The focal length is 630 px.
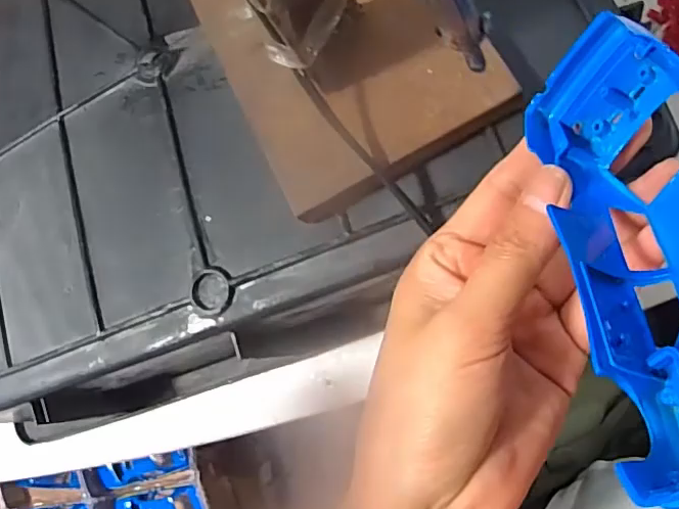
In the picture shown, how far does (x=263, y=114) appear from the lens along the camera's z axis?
0.828 ft

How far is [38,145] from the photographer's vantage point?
1.018ft

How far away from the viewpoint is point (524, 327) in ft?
0.587

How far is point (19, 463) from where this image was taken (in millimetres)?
418

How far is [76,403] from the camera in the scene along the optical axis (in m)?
0.325

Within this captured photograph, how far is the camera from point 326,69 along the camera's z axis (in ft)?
0.798

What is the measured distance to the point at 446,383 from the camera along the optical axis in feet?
0.551

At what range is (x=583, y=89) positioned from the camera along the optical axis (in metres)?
0.180
